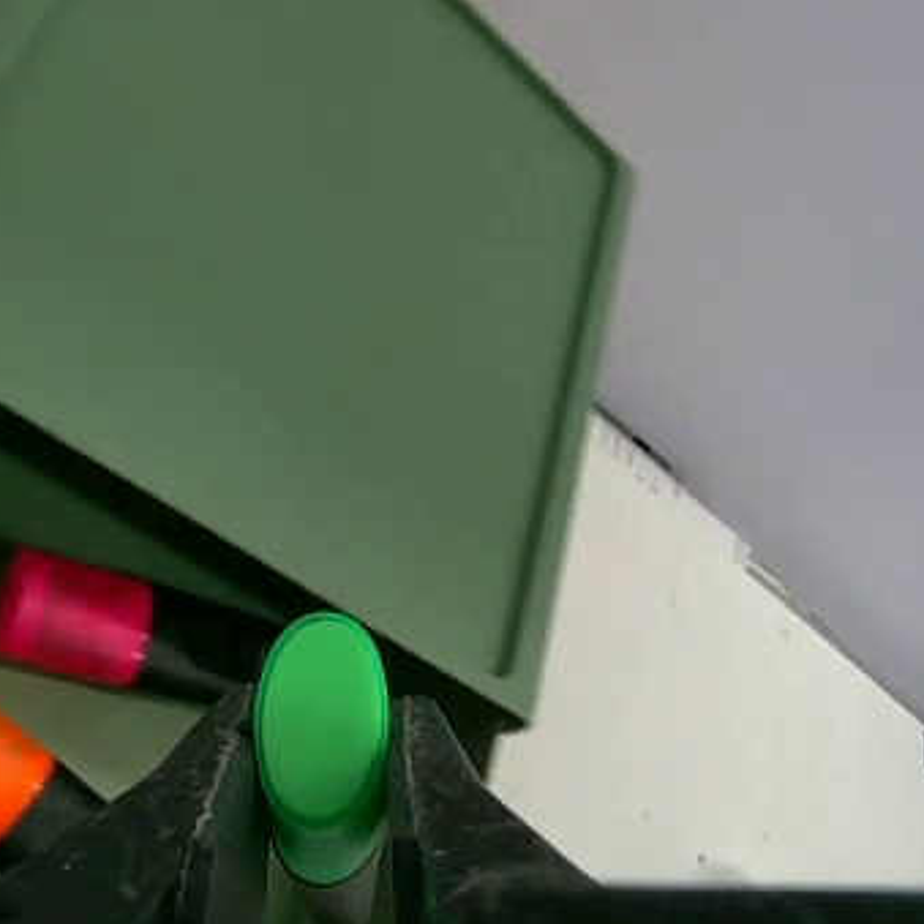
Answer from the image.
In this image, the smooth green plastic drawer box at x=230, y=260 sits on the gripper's left.
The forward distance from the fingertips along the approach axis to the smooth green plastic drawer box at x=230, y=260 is 13 cm.
